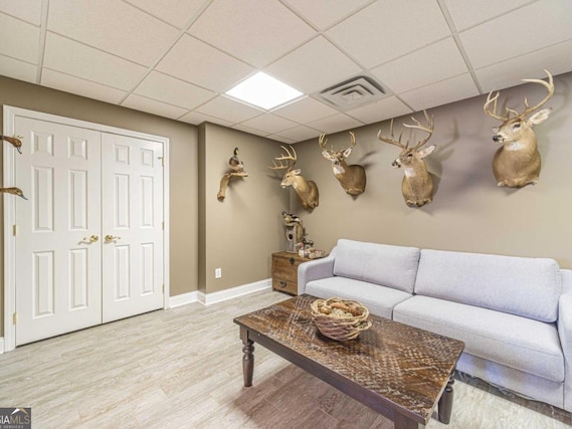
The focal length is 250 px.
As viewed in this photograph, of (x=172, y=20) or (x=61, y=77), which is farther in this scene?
(x=61, y=77)

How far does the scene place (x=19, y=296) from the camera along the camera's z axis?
7.70ft

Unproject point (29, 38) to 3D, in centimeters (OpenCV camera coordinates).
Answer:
(-175, -120, 174)

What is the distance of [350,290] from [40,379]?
265cm

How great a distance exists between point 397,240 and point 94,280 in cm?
353

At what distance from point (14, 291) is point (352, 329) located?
298cm

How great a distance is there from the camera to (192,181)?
3.50 meters

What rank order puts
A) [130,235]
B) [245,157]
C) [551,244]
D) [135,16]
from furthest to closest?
[245,157], [130,235], [551,244], [135,16]

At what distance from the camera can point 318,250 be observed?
3755mm

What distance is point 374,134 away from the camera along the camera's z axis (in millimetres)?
3368

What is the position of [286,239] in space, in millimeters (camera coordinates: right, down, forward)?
(4, 440, 4422)

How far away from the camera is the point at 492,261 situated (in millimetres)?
2219

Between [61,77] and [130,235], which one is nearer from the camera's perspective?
[61,77]

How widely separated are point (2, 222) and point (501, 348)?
409 centimetres

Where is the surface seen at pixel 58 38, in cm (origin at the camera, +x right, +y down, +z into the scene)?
(-156, -121, 175)

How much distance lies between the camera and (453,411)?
1.60m

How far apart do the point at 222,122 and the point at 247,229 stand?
1580mm

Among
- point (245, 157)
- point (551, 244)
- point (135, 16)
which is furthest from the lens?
point (245, 157)

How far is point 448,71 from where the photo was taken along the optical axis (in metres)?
2.11

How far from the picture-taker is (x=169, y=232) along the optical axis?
10.8ft

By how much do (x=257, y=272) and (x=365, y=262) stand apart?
179 cm

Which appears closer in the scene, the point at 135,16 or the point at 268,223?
the point at 135,16

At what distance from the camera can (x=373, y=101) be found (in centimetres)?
269
